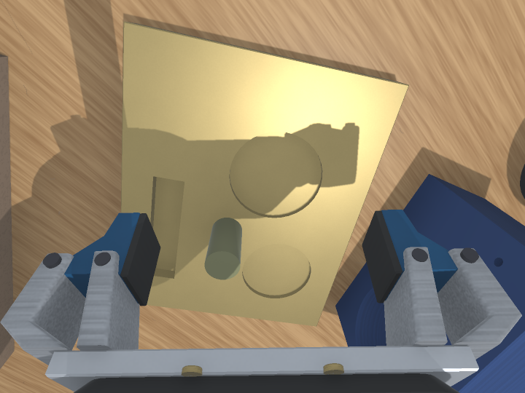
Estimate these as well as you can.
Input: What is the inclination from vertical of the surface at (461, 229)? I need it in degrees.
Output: 0
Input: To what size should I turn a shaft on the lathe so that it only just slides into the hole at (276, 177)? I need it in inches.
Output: 2.0
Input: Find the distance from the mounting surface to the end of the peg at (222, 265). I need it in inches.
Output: 1.3
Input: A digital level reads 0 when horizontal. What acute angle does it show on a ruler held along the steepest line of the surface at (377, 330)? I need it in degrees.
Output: 49
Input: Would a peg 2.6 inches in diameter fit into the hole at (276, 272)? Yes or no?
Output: No
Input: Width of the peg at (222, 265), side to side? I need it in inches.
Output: 0.7
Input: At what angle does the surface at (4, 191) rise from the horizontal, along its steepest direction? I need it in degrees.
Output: 90
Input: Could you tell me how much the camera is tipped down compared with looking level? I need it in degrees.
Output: 64
